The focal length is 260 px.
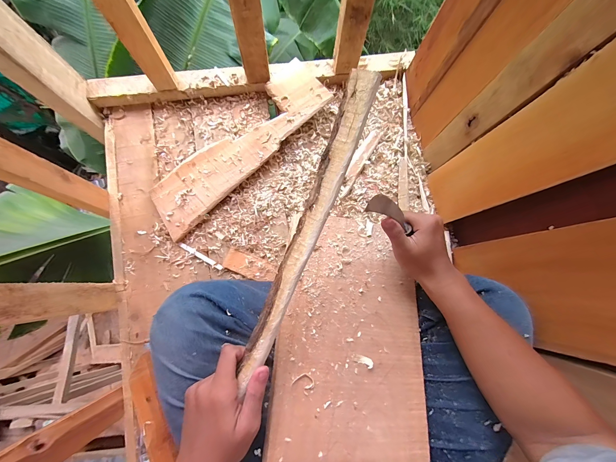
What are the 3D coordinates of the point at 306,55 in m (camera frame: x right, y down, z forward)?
(-0.016, -1.282, 1.900)

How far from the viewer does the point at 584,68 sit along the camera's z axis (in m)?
0.278

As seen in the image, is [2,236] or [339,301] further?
[2,236]

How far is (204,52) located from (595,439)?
60.30 inches

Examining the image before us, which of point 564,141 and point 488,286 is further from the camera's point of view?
point 488,286

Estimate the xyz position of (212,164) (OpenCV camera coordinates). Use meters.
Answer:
(-0.206, -0.143, 0.562)

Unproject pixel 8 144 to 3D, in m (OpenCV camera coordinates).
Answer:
(-0.425, -0.122, 0.369)

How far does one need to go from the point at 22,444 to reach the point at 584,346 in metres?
0.721

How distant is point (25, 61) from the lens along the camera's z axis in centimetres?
43.2

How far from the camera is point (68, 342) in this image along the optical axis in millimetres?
1482

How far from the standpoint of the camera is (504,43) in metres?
0.364

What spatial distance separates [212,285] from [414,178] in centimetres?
48.7

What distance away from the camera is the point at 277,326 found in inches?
10.55

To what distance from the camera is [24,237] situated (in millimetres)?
695

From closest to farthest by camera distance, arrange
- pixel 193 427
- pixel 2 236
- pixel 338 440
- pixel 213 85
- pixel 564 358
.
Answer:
pixel 193 427 → pixel 338 440 → pixel 564 358 → pixel 213 85 → pixel 2 236

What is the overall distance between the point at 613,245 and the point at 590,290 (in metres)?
0.068

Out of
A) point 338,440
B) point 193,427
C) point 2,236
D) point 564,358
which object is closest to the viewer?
point 193,427

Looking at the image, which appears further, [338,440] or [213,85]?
[213,85]

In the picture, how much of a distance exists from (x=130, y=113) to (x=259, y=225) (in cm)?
39.2

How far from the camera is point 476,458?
0.344m

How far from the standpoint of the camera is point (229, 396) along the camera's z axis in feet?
0.858

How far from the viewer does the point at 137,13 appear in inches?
16.54

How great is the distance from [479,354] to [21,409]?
206.8cm
